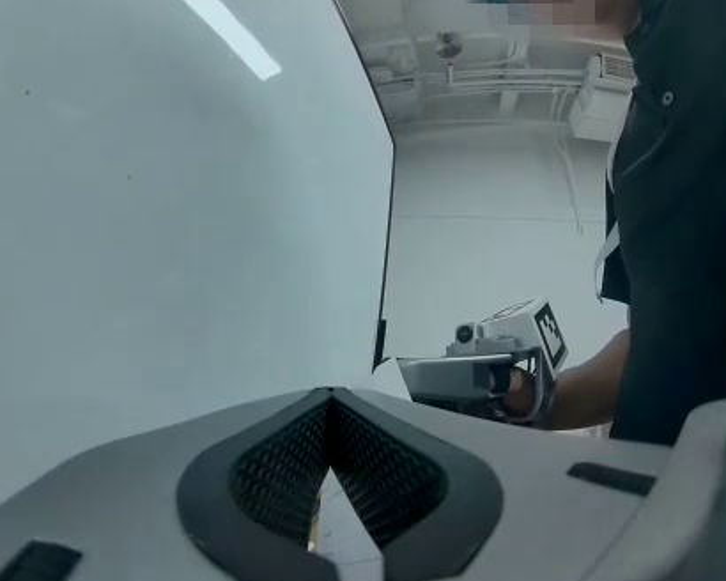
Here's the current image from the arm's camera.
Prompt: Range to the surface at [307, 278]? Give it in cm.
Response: 35.0 cm

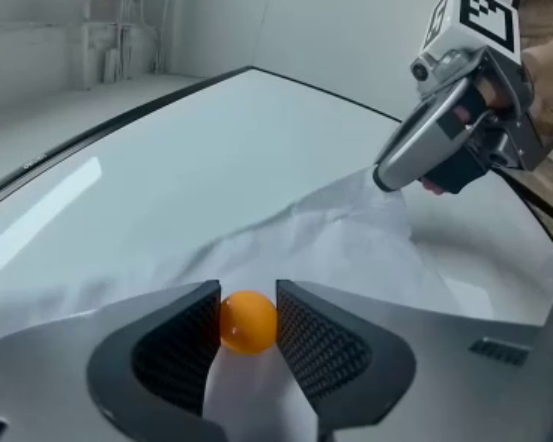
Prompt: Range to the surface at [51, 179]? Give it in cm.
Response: 12.0 cm

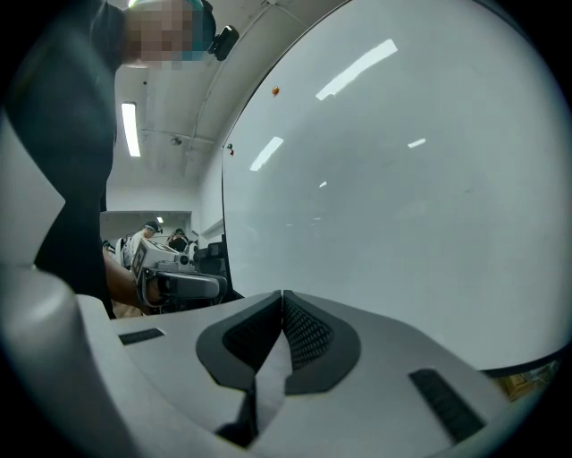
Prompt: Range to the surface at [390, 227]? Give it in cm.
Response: 15.5 cm

